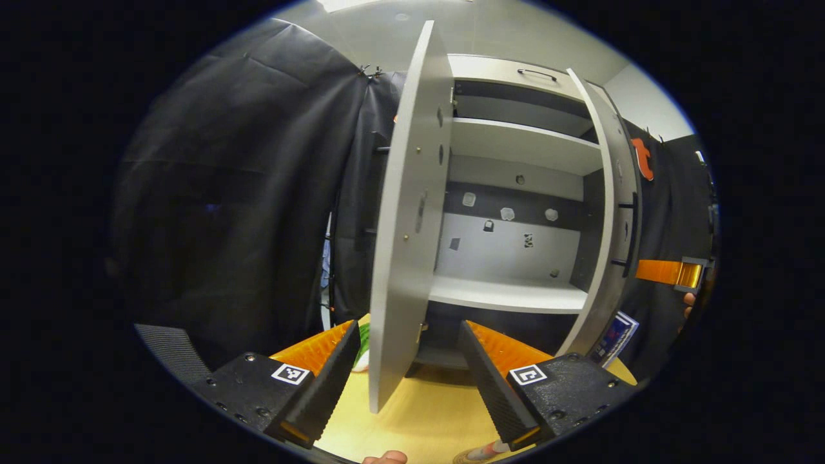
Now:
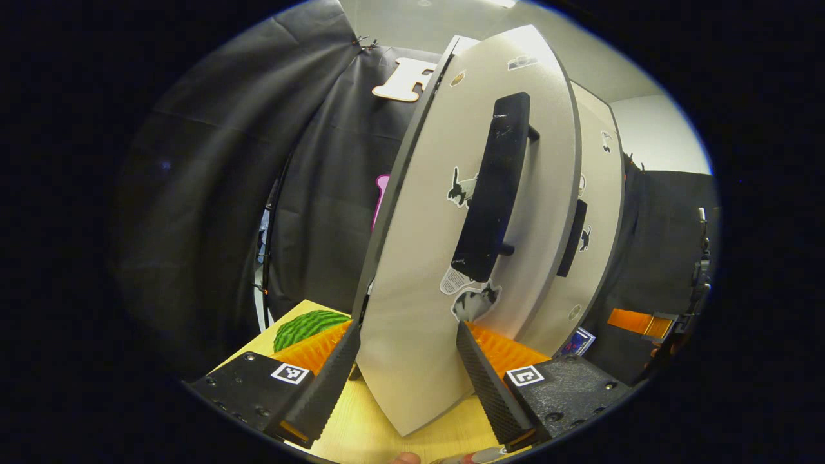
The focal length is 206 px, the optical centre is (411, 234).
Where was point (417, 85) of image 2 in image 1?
hidden
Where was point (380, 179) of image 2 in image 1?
hidden
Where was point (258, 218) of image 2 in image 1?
[320, 246]
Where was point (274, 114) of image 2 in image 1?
[314, 157]
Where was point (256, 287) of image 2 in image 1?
[323, 306]
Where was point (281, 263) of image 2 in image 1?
[345, 284]
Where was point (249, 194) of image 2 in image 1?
[308, 227]
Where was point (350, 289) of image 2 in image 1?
hidden
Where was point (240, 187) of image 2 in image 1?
[300, 223]
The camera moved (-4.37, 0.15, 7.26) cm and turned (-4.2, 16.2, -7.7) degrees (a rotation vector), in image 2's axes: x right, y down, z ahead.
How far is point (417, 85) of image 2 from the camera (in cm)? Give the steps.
In image 1: hidden, so can't triangulate
Depth by eye: about 55.3 cm
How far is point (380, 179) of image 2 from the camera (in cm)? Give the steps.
In image 1: hidden, so can't triangulate
Depth by eye: about 61.1 cm
